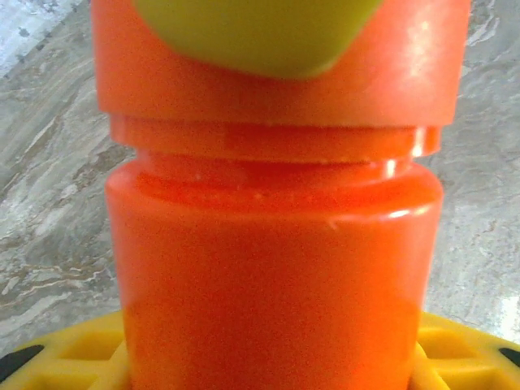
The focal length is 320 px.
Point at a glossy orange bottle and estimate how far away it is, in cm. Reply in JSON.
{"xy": [275, 210], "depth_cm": 4.5}
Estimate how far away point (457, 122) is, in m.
0.295
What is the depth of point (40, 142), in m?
0.345
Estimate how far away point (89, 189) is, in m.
0.308
